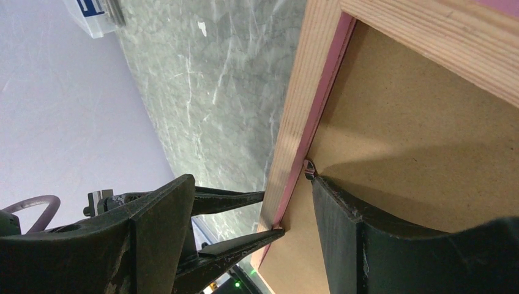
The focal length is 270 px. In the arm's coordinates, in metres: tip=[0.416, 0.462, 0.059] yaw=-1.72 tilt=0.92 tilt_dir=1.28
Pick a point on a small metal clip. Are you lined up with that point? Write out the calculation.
Small metal clip: at (307, 169)
Spot straight below the gripper: (281, 163)
Gap right in the picture ≈ 0.015 m
Gap up in the picture ≈ 0.003 m
Picture right, in the arm's axes = (cos(yaw), sin(yaw)) = (cos(-1.72), sin(-1.72)) = (-0.149, -0.989)
Picture up, in the arm's axes = (-sin(yaw), cos(yaw)) = (0.989, -0.149)
Move = gap right · picture right + gap up · picture up = 0.015 · (-0.149, -0.989) + 0.003 · (0.989, -0.149) = (0.001, -0.015) m
Goal = tip + move = (0.416, 0.462) + (0.001, -0.015) = (0.417, 0.447) m
Length of the move = √(0.001² + (-0.015)²) = 0.015 m
Lined up (within 0.02 m)? 0.015 < 0.02, so yes
